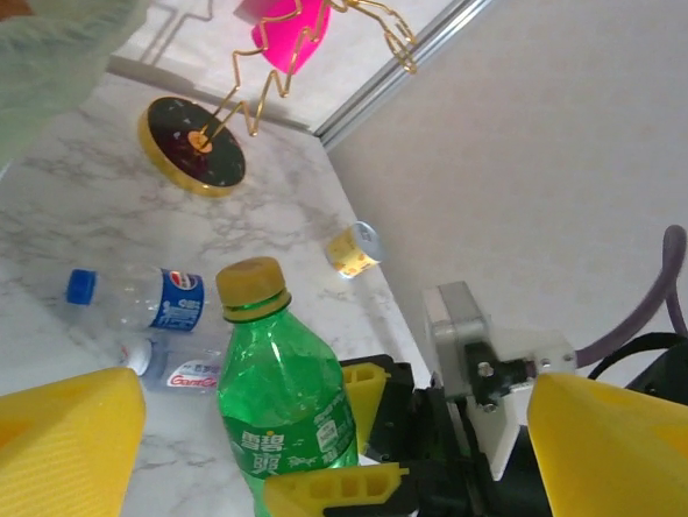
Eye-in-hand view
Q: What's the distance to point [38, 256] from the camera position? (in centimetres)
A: 39.9 centimetres
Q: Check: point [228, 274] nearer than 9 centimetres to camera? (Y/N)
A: N
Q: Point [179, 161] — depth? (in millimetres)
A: 564 millimetres
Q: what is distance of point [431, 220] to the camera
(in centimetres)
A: 85.3 centimetres
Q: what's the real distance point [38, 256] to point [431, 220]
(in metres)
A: 0.633 metres
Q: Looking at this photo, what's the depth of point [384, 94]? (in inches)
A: 35.2 inches
